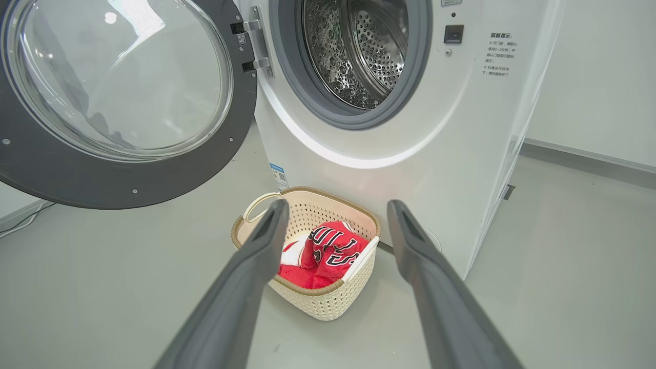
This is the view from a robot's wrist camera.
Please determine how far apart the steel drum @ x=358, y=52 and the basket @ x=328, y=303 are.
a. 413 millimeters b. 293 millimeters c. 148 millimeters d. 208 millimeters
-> a
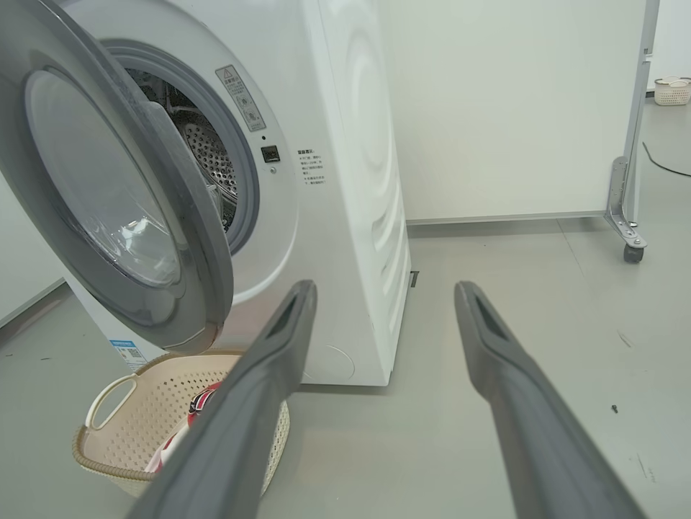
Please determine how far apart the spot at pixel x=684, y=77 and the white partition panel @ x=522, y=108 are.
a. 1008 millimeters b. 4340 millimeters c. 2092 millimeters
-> c
